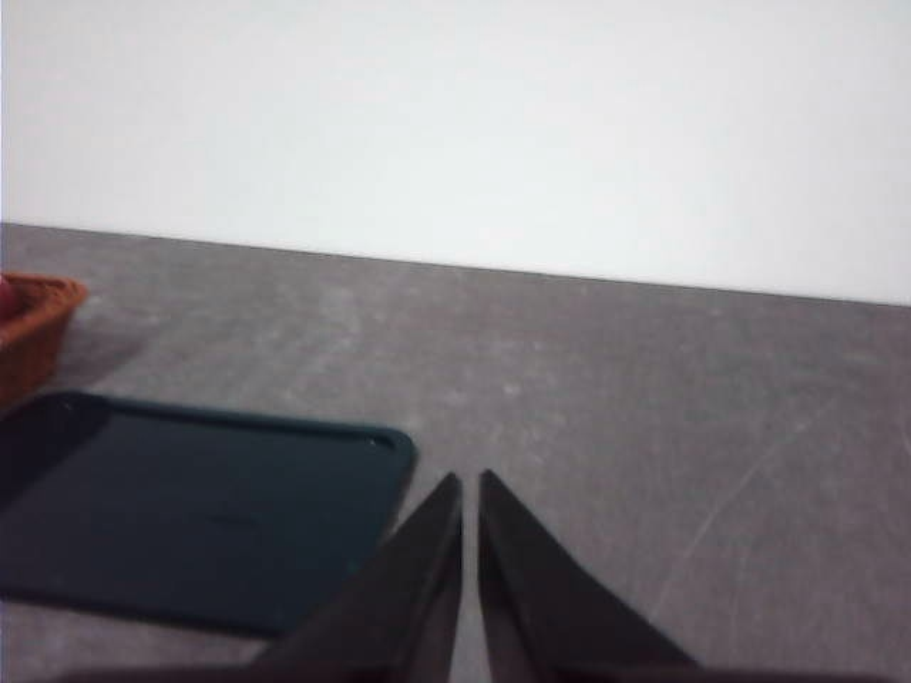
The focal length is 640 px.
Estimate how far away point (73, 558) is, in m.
0.315
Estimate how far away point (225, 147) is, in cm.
72.5
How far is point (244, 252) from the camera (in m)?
0.755
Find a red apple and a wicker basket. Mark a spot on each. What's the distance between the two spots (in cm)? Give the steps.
Red apple: pixel (7, 295), depth ~ 44.9 cm
Wicker basket: pixel (33, 335), depth ~ 43.2 cm
Offset in the image plane ~ 4.1 cm
Depth offset = 44.9 - 43.2 = 1.7 cm
Straight-line distance = sqrt(offset in the image plane**2 + depth offset**2) = sqrt(4.1**2 + 1.7**2) = 4.4 cm
